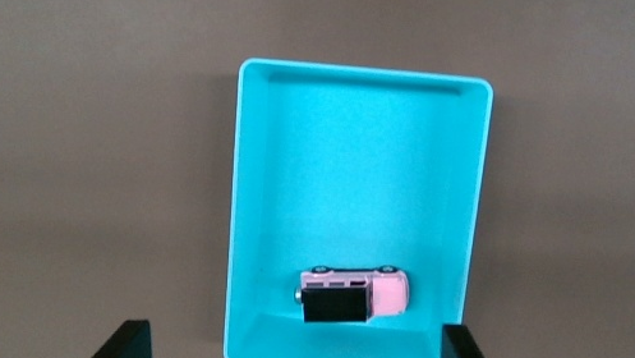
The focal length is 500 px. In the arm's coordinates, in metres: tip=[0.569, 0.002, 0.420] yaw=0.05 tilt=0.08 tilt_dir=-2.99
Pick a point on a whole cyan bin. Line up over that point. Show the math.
Whole cyan bin: pixel (359, 161)
Spot straight below the gripper: (348, 161)
Offset right in the picture ≈ 0.013 m
Offset up in the picture ≈ -0.002 m
Picture right, in the arm's axes = (cos(yaw), sin(yaw)) = (cos(0.05), sin(0.05)) = (0.999, 0.050)
Picture up, in the arm's axes = (-sin(yaw), cos(yaw)) = (-0.050, 0.999)
Move = offset right × picture right + offset up × picture up = 0.013 × (0.999, 0.050) + (-0.002) × (-0.050, 0.999) = (0.013, -0.001) m
Goal = tip + move = (0.569, 0.002) + (0.013, -0.001) = (0.582, 0.001) m
Distance to move = √(0.013² + (-0.001)²) = 0.013 m
Lined up before moving (within 0.02 m)? 0.013 < 0.02, so yes
